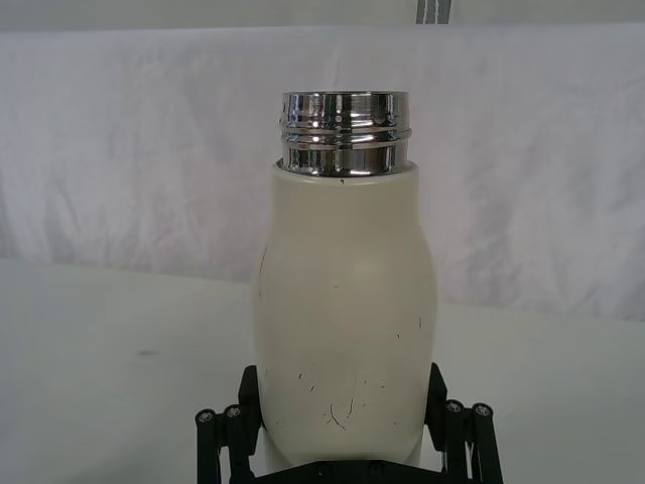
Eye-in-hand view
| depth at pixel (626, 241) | 18.2 inches |
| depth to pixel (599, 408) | 12.1 inches |
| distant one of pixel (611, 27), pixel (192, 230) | pixel (192, 230) |
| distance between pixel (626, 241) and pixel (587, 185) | 3.4 inches |
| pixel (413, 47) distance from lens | 17.1 inches |
